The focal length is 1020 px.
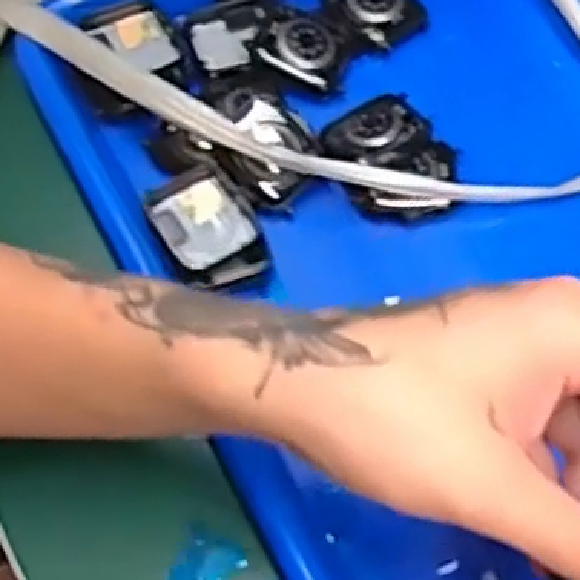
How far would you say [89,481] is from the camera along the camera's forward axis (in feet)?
1.305

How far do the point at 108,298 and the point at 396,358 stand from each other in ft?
0.297

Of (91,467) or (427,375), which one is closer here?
(427,375)

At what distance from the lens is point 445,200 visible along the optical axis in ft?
1.408

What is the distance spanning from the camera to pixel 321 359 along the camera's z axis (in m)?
0.273

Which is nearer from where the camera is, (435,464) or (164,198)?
(435,464)

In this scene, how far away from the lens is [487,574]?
0.369 m

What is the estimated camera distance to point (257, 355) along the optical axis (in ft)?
0.914

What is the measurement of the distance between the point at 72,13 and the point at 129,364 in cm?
22.2

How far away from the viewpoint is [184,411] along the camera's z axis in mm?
297

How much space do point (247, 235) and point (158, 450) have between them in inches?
3.69

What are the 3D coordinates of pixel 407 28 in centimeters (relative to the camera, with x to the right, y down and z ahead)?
(5.4, -12.0, 47.6)

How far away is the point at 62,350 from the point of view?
1.023ft

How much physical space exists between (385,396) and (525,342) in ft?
0.129

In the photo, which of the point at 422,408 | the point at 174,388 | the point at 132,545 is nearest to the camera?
the point at 422,408

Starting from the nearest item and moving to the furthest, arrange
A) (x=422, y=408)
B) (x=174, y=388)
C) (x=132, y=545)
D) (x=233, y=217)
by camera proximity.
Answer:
(x=422, y=408) < (x=174, y=388) < (x=132, y=545) < (x=233, y=217)

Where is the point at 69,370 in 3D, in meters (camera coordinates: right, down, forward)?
(-0.066, 0.025, 0.315)

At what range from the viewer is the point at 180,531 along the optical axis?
1.274 ft

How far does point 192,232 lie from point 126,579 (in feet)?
0.460

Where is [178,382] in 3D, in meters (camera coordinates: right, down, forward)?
(-0.031, 0.026, 0.290)

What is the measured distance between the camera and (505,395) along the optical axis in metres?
0.264

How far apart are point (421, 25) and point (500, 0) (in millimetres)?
45

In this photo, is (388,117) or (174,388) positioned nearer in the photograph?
(174,388)
